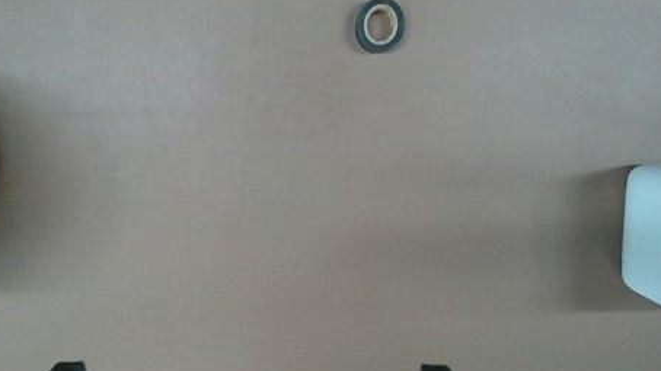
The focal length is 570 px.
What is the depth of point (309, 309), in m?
0.64
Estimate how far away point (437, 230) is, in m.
0.63
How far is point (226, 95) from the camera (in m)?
0.61
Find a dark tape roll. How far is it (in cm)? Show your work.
Position in the image: (386, 6)
Edge pixels: (355, 25), (404, 25)
Size in pixels = 404 - 355 = 49 px
Real size ~ 5.1 cm
Depth = focal length * real size / size in pixels = 570 * 5.1 / 49 = 59.3 cm
